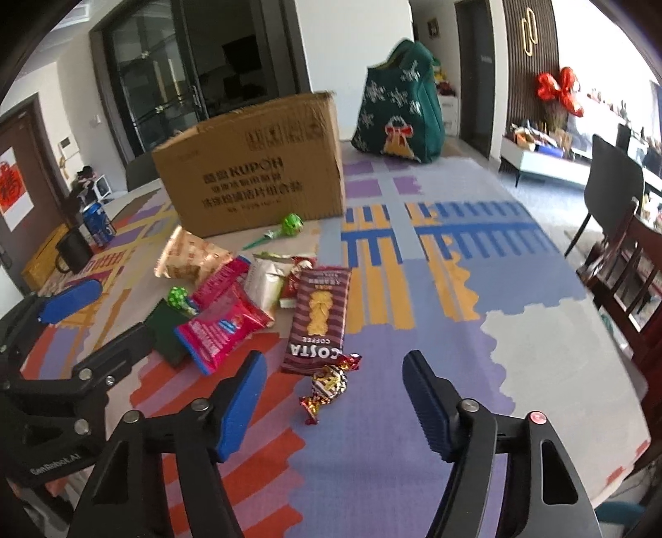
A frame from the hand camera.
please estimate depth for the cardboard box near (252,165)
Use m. I'd estimate 0.255 m.
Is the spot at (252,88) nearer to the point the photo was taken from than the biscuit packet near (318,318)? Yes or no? no
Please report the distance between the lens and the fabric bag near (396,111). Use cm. That's 35.6 cm.
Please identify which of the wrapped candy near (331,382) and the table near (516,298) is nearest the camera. Should be the wrapped candy.
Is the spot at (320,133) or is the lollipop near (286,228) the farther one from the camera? I'd go with the lollipop near (286,228).
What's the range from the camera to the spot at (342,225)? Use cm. 30.4 cm or so.
